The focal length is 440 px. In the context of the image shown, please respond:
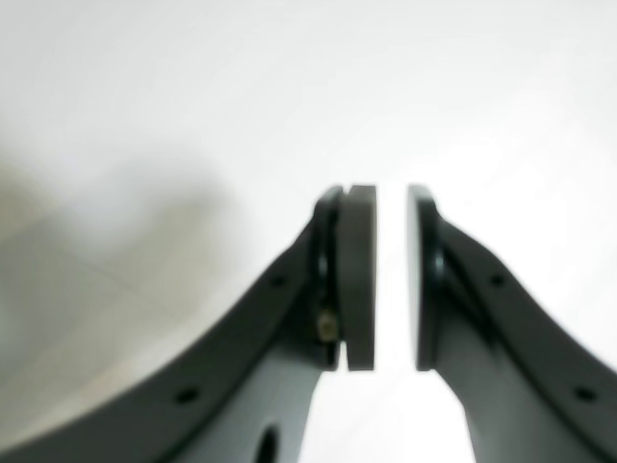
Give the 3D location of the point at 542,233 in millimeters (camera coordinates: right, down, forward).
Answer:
(141, 1, 245)

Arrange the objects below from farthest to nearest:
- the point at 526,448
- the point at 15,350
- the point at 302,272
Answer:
the point at 15,350
the point at 302,272
the point at 526,448

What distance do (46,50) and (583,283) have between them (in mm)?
331

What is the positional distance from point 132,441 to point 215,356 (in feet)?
0.06

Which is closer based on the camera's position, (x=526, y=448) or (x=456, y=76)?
(x=526, y=448)

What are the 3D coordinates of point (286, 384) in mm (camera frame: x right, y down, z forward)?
(-4, 28, 81)

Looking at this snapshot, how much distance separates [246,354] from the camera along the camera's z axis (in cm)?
7.0

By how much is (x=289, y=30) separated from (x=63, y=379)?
0.23 m

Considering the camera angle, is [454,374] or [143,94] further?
[143,94]

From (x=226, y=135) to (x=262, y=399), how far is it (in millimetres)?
206

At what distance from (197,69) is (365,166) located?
11.2 centimetres

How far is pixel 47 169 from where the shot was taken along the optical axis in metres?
0.25

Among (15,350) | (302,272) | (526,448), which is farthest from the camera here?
(15,350)

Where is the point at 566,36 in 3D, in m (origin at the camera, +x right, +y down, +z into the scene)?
(0.187, -0.143, 0.293)

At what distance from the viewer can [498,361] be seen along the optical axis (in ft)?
0.22

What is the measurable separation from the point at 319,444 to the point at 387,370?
0.05 metres

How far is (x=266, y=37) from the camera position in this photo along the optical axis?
11.13 inches

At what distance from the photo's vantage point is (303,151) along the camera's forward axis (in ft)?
0.84

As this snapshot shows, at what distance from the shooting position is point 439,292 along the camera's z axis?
0.09 metres

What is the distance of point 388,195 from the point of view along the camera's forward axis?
24.8 cm

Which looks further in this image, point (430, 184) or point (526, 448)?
point (430, 184)

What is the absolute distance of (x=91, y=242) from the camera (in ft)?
0.77

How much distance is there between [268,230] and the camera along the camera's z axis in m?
0.24
